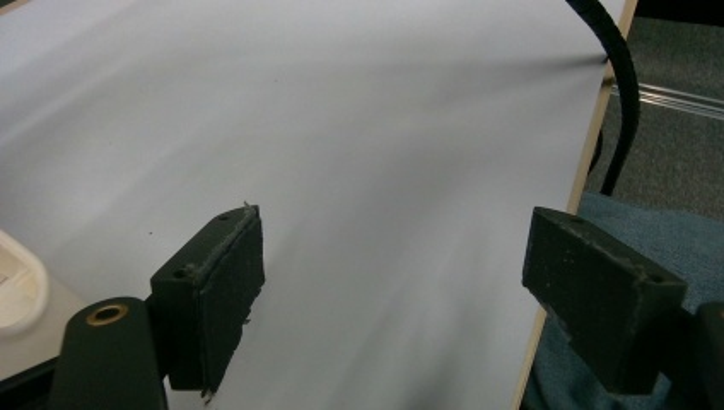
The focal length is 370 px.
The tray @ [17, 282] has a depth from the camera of 17.4 cm.
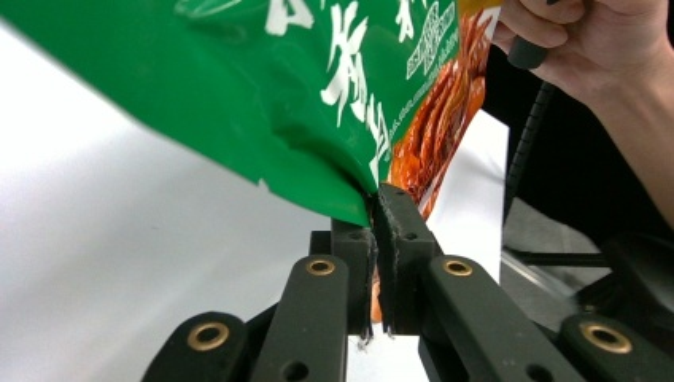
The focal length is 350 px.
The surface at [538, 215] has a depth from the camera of 165.9 cm.
